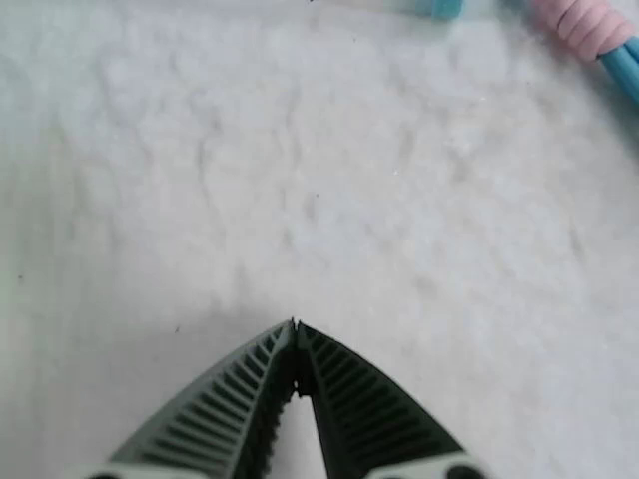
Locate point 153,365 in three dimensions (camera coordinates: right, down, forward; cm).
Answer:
(-5.4, 4.1, 14.8)

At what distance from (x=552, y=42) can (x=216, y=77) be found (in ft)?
0.400

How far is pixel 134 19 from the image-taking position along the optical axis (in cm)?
17.3

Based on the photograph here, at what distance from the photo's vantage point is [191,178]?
16.1 cm

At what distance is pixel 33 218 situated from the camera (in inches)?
6.15

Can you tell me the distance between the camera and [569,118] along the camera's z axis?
156 mm

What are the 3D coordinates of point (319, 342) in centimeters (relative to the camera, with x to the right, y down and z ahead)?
(0.0, 2.7, 11.8)

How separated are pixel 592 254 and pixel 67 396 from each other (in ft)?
0.577

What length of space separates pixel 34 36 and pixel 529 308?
204mm

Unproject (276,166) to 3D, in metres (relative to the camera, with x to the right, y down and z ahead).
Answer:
(-0.015, -0.026, 0.160)

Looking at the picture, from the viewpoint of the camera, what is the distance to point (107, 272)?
154 mm

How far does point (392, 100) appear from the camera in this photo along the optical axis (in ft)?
0.529

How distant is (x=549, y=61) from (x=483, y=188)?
0.053 meters

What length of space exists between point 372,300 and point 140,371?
0.260 ft

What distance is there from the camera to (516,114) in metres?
0.157

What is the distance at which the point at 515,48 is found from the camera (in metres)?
0.162

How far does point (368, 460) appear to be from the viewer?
0.085 meters

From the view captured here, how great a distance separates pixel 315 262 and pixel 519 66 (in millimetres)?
101
